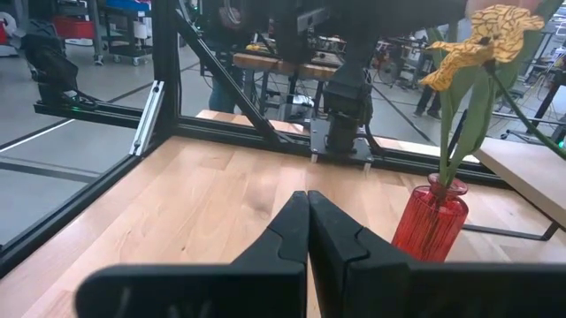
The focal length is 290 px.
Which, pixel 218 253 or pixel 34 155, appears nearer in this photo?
pixel 218 253

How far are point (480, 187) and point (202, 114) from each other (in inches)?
24.94

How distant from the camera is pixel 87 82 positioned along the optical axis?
3178 millimetres

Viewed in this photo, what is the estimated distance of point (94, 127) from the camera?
235.4 centimetres

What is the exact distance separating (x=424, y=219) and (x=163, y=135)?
0.473 metres

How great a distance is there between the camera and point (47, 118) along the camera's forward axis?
2.366 metres

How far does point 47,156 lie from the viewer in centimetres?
185.8

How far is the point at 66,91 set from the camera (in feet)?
1.895

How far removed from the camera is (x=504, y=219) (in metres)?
0.472

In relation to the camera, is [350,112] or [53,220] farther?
[350,112]

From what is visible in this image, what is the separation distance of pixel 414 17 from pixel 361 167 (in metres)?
0.386

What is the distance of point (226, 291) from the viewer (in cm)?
3.3

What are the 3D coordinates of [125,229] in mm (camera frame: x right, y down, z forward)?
(-183, 85, 333)

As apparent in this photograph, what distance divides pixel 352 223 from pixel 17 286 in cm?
32.6

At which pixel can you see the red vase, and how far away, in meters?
(431,223), 0.269 meters

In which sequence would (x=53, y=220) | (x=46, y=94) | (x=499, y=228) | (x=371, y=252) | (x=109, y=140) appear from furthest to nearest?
1. (x=109, y=140)
2. (x=46, y=94)
3. (x=499, y=228)
4. (x=53, y=220)
5. (x=371, y=252)

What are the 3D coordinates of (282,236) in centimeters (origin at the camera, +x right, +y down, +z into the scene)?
(0.0, 1.9, 6.9)

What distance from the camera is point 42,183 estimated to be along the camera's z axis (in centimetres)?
160.5
